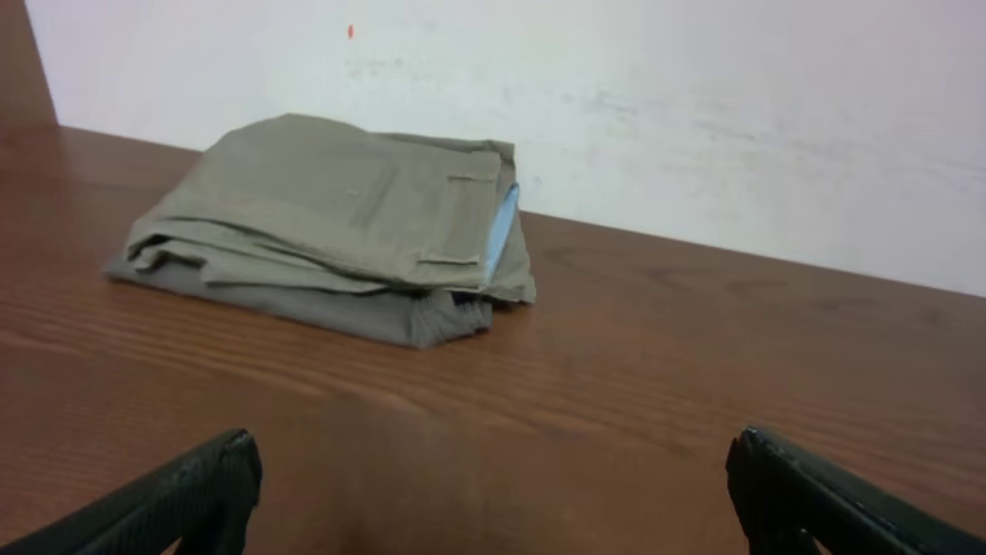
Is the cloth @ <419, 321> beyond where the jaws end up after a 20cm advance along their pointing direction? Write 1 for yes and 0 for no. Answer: 1
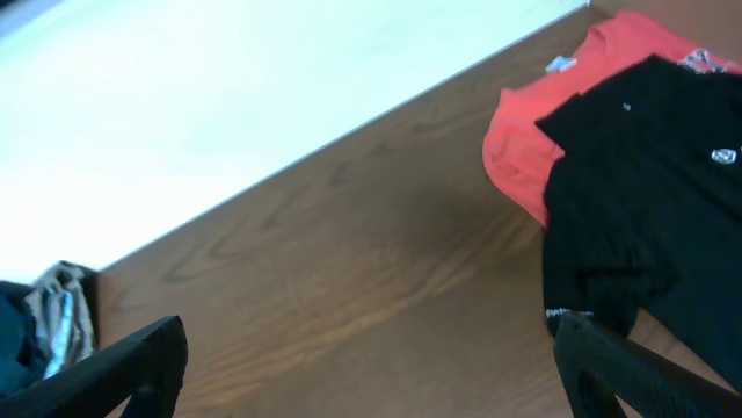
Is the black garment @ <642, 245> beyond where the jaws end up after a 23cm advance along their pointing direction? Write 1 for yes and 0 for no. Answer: 1
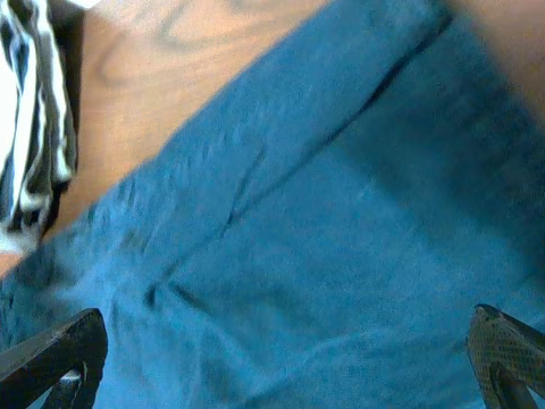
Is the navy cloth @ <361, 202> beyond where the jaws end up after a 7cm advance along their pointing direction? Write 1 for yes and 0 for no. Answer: 1
